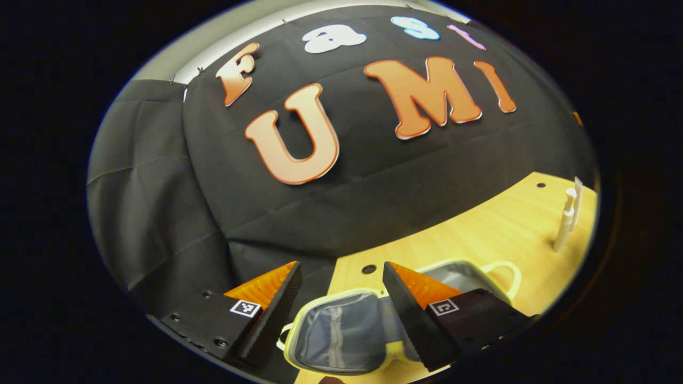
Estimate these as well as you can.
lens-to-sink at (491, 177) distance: sink not found
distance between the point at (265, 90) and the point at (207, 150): 35.1 centimetres
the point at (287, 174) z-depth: 53.9 centimetres
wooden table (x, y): (480, 229)
